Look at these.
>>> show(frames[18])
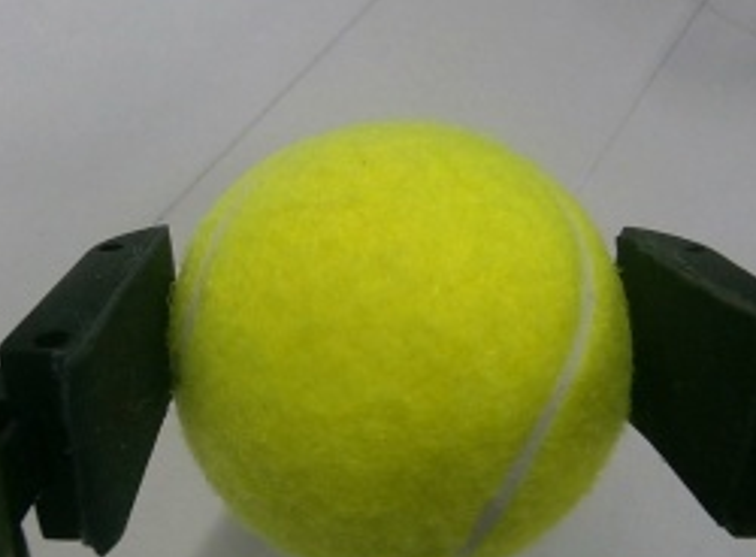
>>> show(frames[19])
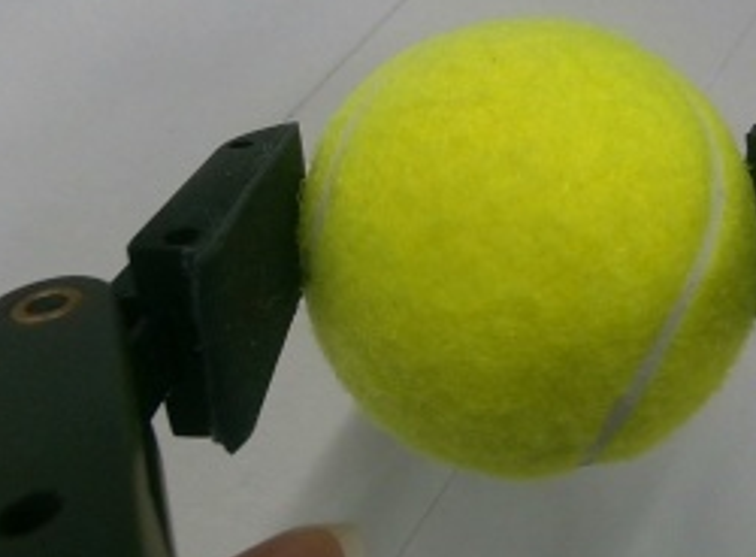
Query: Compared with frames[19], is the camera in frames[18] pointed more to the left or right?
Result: right
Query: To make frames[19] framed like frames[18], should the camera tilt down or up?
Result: up
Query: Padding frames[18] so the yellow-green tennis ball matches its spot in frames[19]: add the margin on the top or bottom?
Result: bottom
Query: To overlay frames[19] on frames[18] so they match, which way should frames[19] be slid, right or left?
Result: left
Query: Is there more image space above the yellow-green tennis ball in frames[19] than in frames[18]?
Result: no
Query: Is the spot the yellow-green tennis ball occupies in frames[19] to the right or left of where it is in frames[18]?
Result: right
